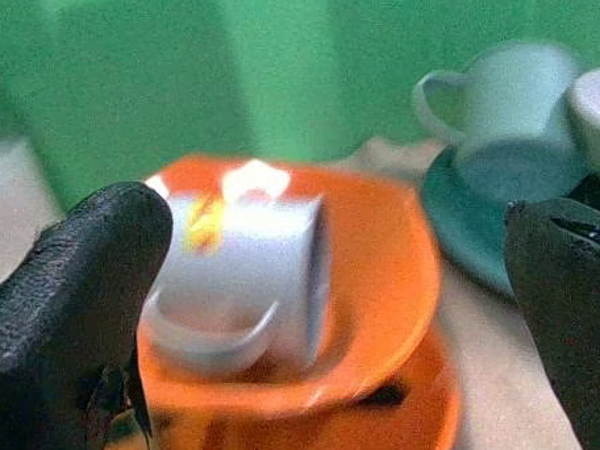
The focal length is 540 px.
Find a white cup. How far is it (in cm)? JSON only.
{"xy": [238, 295], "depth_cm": 22.6}
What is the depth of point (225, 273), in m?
0.231
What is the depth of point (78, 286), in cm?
6.6
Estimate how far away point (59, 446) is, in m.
0.064
